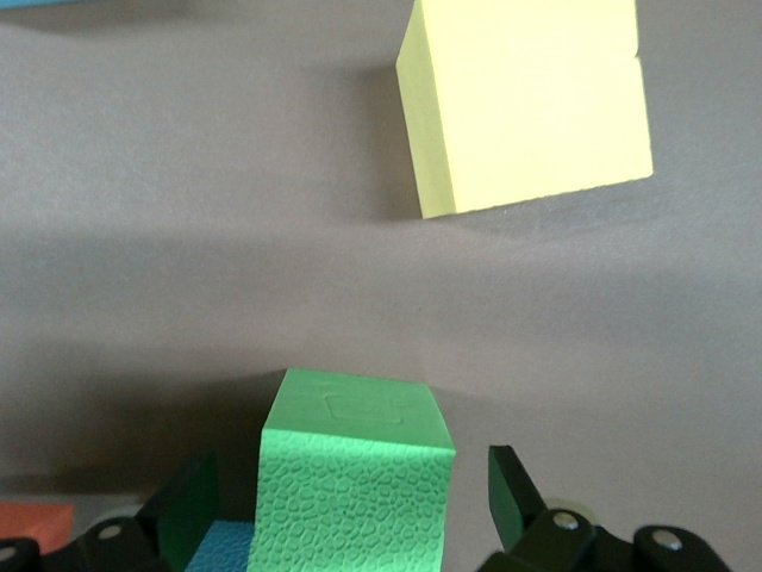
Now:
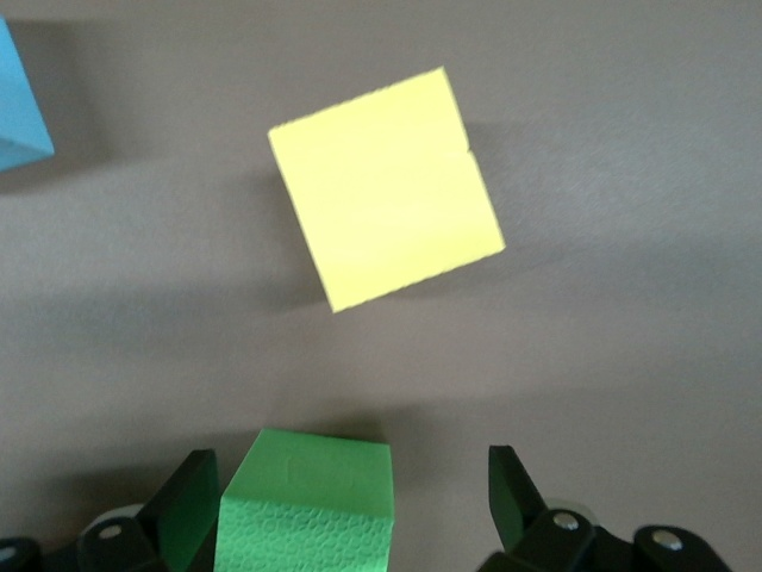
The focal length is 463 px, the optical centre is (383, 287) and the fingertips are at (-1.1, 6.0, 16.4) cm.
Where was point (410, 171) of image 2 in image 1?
[570, 67]
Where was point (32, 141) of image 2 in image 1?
out of view
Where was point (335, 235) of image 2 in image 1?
[475, 123]
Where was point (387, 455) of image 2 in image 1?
[429, 394]
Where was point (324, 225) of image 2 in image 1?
[466, 109]
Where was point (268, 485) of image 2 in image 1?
[311, 418]
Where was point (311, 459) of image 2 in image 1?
[349, 396]
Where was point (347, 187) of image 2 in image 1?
[499, 70]
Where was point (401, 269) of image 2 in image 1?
[538, 178]
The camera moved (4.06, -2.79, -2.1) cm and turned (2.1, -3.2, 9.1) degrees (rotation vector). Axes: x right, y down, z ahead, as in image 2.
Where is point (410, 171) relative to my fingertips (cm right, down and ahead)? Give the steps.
In image 1: (570, 67)
Lens distortion: small
Corrected for the turn = (570, 67) rotated by (-2.1, 3.2, -9.1) degrees = (561, 54)
Disparity in x = 561 - 410 = 151 px
Pixels from centre = 561 - 383 = 178 px
Depth = (focal length * move right - pixels from centre * move ahead) / disparity = (463 * 4.06 - 178 * (-2.1)) / 151 = (1879.78 - (-373.8)) / 151 = 2253.58 / 151 = 14.9 cm
Right of the camera = (x - centre x) * depth / focal length = (410 - 383) * 14.9 / 463 = 0.9 cm
Down from the camera = (y - centre y) * depth / focal length = (171 - 287) * 14.9 / 463 = -3.7 cm
From the fingertips = (right, down, depth) - fingertips = (0.9, -3.7, 14.9) - (-1.1, 6.0, 16.4) = (2.0, -9.7, -1.5) cm
Between the fingers? no
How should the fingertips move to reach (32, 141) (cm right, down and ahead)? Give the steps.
In image 1: out of view, so can't triangulate
Depth by eye ~ 19.0 cm
Right of the camera ~ -14.6 cm
Down from the camera ~ -6.1 cm
From the fingertips = (right, down, depth) - fingertips = (-14.6, -6.1, 19.0) - (-1.1, 6.0, 16.4) = (-13.5, -12.1, 2.6) cm
Between the fingers? no
